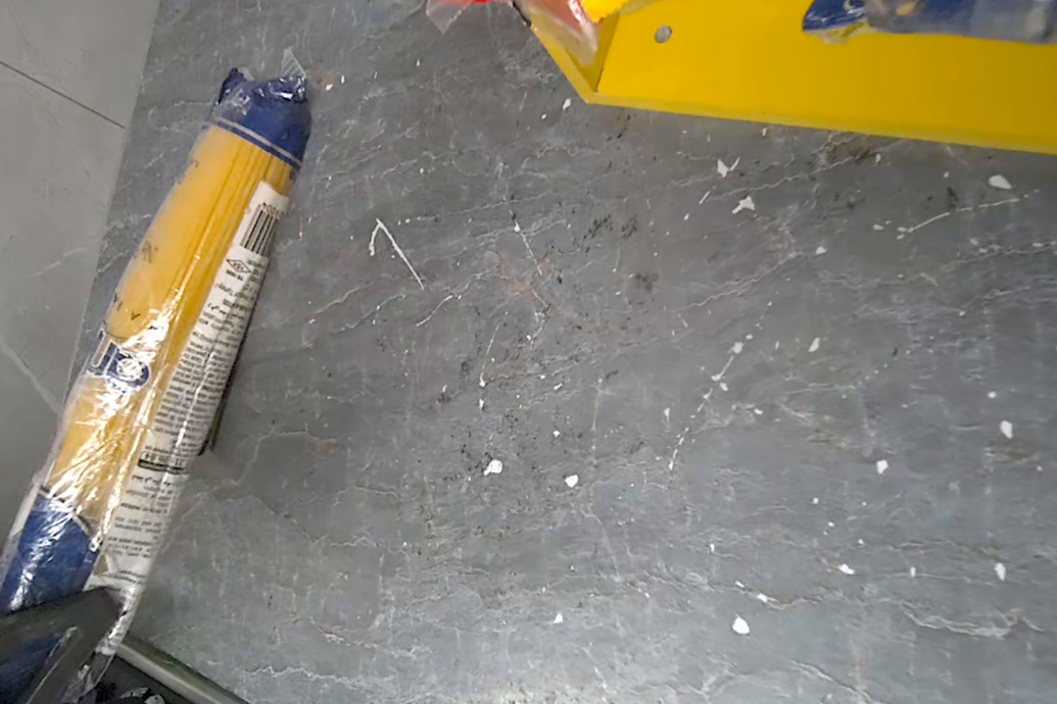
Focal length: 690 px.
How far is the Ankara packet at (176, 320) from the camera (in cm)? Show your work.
Real size ≈ 22.3 cm
Endpoints: (60, 600), (277, 79)
Apparent size = √((277 - 60)² + (600 - 79)²) = 564 px
Distance = focal length × real size / apparent size = 690 × 22.3 / 564 = 27.3 cm
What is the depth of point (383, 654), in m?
0.435
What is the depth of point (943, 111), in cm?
31.9
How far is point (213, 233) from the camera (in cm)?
27.5
